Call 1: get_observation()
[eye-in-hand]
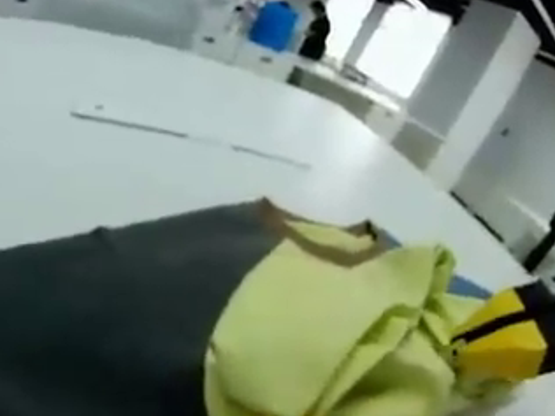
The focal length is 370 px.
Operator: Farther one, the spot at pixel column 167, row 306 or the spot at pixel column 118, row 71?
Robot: The spot at pixel column 118, row 71
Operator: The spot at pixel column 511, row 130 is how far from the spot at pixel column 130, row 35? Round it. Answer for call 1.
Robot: 474 cm
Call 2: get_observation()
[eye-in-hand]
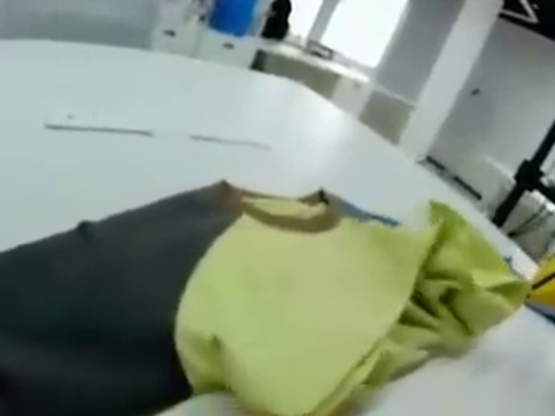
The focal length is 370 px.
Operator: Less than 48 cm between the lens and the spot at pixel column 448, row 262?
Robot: Yes
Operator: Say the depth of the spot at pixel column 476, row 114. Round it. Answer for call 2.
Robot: 429 cm
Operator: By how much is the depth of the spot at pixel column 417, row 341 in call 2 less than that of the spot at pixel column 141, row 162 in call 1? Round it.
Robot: 7 cm
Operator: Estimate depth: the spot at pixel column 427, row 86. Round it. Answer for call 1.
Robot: 407 cm
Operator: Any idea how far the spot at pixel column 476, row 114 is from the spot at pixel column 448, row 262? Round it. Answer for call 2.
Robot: 490 cm
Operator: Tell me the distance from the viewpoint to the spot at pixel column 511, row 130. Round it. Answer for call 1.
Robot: 411 cm
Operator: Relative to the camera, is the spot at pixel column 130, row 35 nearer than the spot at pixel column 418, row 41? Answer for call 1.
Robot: Yes
